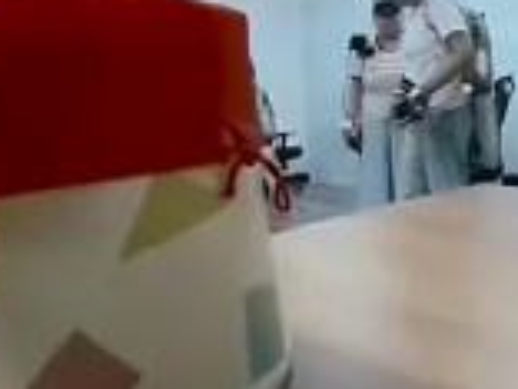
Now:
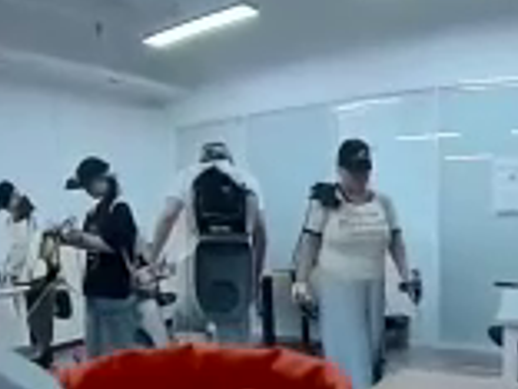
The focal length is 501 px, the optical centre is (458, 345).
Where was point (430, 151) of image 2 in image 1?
out of view
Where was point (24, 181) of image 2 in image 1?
hidden
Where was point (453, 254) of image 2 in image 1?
out of view
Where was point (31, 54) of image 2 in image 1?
out of view
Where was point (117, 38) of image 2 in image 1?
out of view
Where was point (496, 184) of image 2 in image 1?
out of view
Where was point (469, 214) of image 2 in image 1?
out of view
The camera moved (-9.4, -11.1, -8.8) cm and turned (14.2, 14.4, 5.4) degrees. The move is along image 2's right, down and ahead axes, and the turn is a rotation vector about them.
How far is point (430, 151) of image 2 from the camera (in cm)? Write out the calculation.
In image 1: out of view, so can't triangulate
Depth ≈ 410.6 cm
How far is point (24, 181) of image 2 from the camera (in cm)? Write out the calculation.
In image 1: hidden, so can't triangulate
Depth ≈ 348.9 cm
